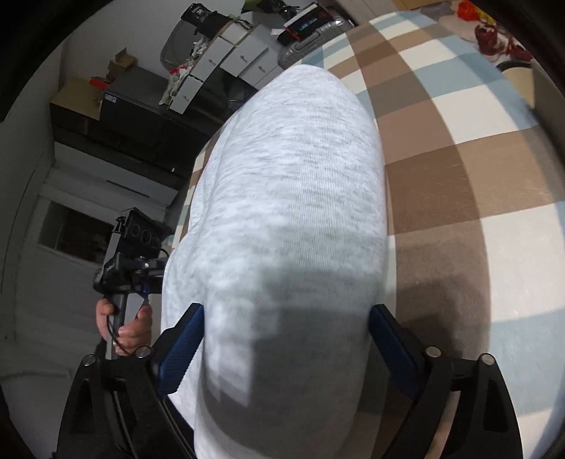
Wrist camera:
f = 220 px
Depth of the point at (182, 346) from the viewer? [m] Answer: 0.08 m
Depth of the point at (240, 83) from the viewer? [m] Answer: 1.32 m
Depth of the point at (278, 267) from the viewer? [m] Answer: 0.11 m
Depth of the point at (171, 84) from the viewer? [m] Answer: 1.23 m
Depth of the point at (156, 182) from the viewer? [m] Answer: 2.31 m
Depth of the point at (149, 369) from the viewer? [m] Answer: 0.06 m
